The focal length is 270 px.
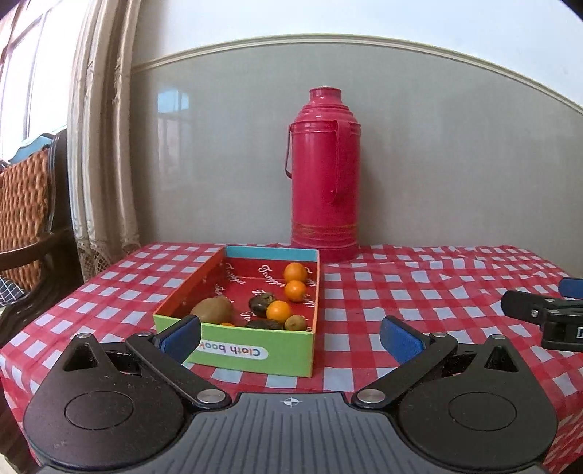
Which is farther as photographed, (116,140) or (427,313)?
(116,140)

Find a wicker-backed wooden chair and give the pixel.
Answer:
(26, 219)

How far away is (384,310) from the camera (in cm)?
37.7

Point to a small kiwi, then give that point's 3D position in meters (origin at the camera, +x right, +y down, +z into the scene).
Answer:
(295, 323), at (0.005, 0.082, 0.309)

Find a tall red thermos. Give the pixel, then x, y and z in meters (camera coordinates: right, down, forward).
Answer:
[325,175], at (0.064, -0.145, 0.499)

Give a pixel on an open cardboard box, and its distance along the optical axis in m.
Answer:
[255, 356], 0.249 m

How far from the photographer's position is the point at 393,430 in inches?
1.86

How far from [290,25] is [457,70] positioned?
1.552 ft

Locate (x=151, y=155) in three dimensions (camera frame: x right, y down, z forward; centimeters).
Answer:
(-40.5, -27.9, 67.9)

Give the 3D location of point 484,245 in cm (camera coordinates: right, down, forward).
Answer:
(56.6, -1.9, 65.6)

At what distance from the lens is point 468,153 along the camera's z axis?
1.935 feet

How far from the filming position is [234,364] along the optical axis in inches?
10.12

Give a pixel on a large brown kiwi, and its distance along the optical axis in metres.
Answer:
(212, 310), 0.292 metres

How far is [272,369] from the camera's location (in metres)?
0.253

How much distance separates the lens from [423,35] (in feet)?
1.662

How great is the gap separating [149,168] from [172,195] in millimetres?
114

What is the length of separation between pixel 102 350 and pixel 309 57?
73.2 cm

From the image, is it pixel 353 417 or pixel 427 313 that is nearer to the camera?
pixel 353 417

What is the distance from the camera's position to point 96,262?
0.610 meters

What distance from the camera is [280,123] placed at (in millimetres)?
626

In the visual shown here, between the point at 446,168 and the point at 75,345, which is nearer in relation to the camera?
the point at 75,345

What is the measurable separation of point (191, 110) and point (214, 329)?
2.078ft
